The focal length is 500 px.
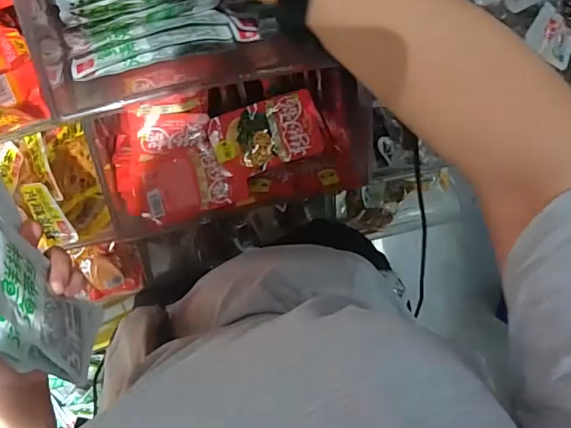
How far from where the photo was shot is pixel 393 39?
238mm

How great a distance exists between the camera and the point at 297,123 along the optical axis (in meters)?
0.569

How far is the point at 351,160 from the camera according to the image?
2.010 feet

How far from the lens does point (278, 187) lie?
59.3cm

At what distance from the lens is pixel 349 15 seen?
24.2cm
